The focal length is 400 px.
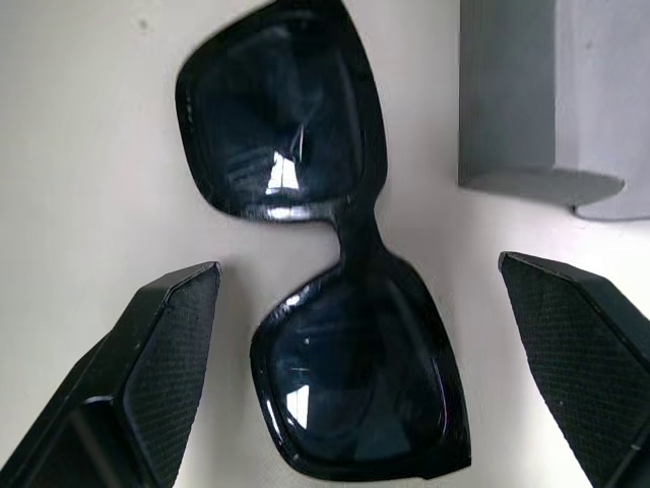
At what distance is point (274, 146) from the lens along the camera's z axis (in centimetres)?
10.2

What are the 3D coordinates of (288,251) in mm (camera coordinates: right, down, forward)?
(-9, 3, 114)

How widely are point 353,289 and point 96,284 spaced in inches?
2.64

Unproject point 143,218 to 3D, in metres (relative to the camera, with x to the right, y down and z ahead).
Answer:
(-0.047, -0.007, 0.107)

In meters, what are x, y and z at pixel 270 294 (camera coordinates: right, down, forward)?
(-0.013, 0.014, 0.109)

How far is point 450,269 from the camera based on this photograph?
0.370 ft

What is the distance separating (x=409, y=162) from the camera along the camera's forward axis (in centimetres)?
11.5

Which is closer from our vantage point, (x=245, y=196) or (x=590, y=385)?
(x=590, y=385)

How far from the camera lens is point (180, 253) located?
106mm

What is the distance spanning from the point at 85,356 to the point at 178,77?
76 mm

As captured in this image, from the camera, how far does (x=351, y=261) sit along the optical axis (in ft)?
0.329

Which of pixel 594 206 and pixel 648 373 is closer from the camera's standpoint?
pixel 648 373

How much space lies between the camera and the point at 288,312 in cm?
9.9

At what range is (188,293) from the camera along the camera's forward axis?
0.262 feet

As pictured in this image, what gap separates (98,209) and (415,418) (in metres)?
0.097

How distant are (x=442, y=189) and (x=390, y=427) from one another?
0.066m

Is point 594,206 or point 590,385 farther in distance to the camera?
point 594,206

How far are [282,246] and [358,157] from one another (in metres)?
0.033

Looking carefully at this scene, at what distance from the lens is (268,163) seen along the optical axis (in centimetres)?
10.2

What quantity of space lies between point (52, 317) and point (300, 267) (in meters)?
0.066

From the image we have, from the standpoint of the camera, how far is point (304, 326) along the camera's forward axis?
98mm
